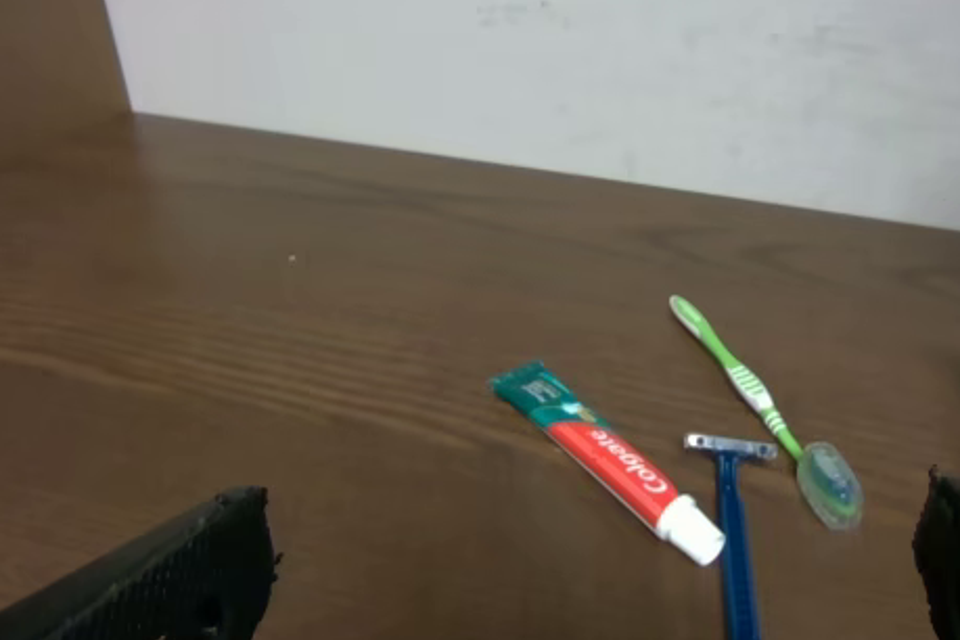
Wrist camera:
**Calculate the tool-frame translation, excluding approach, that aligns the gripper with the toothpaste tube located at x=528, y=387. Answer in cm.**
2.9 centimetres left, then 13.5 centimetres down

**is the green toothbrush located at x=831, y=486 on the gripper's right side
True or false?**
true

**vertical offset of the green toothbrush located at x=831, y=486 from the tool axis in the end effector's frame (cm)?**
14.9 centimetres down

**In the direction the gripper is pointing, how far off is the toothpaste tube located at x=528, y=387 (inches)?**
8.7 inches

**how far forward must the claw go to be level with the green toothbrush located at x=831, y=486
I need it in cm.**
16.5 centimetres

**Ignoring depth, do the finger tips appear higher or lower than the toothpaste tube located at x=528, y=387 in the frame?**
lower

